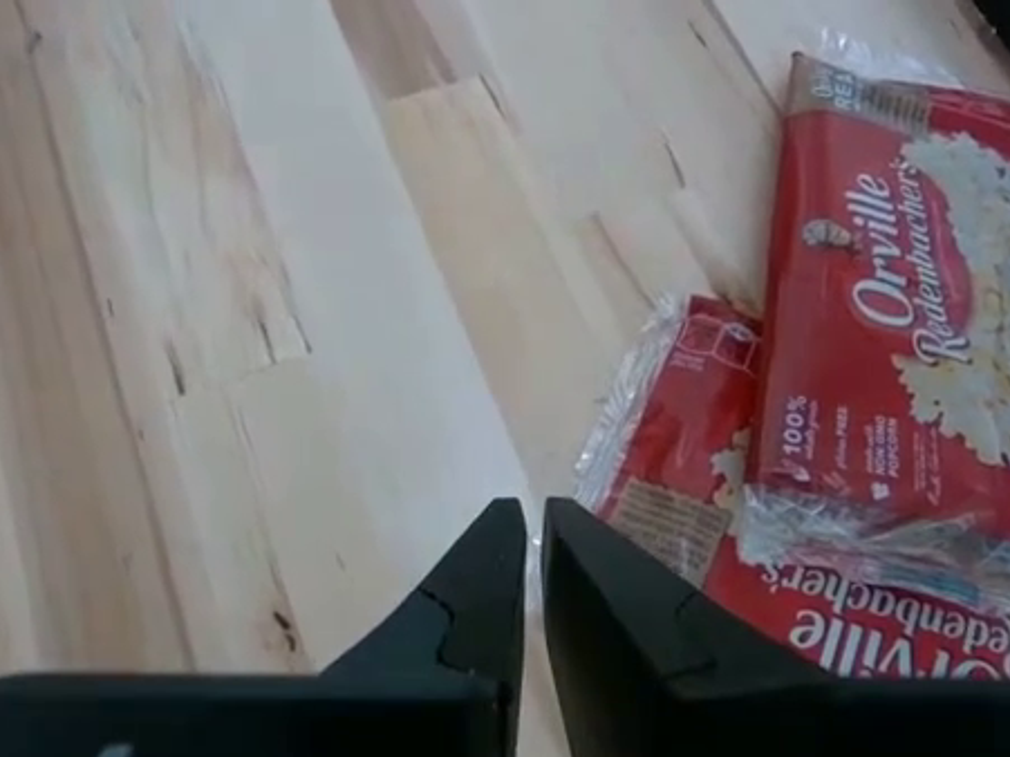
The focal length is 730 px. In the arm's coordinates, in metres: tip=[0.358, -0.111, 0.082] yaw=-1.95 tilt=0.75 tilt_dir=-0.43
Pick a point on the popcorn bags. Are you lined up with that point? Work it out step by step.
Popcorn bags: pixel (928, 292)
Going straight down, the gripper lands at: (485, 605)
Gap right in the picture: about 0.126 m
Gap up in the picture: about 0.085 m
Picture right, in the arm's axes = (cos(yaw), sin(yaw)) = (cos(-1.95), sin(-1.95)) = (-0.370, -0.929)
Picture up, in the arm's axes = (-sin(yaw), cos(yaw)) = (0.929, -0.370)
Move = gap right * picture right + gap up * picture up = 0.126 * (-0.370, -0.929) + 0.085 * (0.929, -0.370) = (0.032, -0.149) m
Target = tip + move = (0.358, -0.111) + (0.032, -0.149) = (0.390, -0.260) m
Distance to move = sqrt(0.032^2 + (-0.149)^2) = 0.152 m
Lined up (within 0.02 m)? 0.152 >= 0.02, so no
